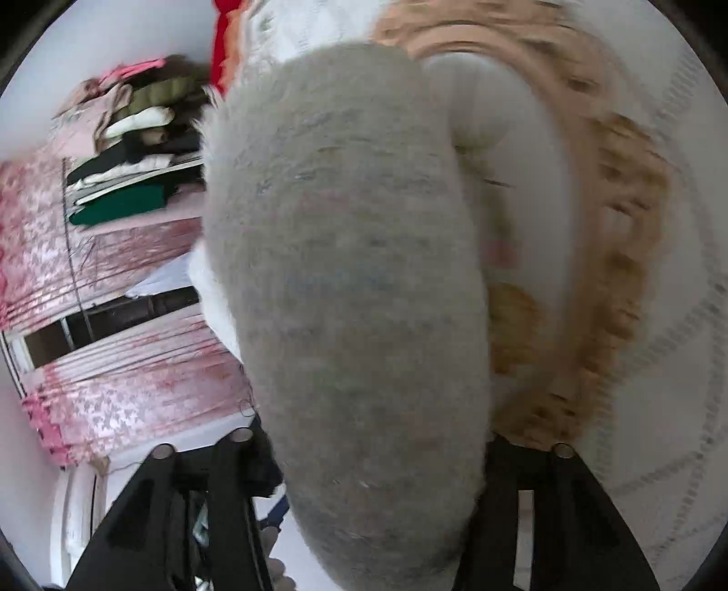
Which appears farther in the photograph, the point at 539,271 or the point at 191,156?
the point at 191,156

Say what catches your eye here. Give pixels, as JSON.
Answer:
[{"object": "fuzzy grey-white garment", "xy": [355, 296]}]

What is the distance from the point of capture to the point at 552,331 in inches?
3.30

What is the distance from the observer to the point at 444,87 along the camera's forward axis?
0.275ft

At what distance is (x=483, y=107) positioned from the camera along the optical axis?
0.07m

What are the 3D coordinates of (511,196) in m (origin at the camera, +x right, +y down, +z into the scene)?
(0.052, -0.040, 0.081)

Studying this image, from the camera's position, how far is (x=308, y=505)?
0.06 metres

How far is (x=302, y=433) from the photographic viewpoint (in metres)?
0.06

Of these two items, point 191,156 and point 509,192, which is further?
point 191,156

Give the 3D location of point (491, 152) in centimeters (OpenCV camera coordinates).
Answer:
(4.7, -5.8, 8.1)

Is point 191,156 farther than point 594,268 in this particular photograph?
Yes

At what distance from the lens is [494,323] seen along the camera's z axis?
9.9cm

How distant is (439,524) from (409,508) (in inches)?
0.46

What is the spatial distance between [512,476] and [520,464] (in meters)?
0.01

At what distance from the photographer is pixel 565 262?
7.1cm

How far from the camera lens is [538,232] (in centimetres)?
7.7

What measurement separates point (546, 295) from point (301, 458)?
0.09 m

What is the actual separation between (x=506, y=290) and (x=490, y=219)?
0.089ft
